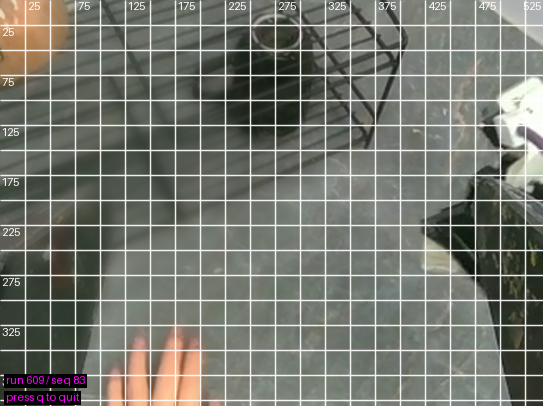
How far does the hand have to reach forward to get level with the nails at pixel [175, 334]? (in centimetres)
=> Around 12 centimetres.
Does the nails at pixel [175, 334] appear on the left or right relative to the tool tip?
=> Left.
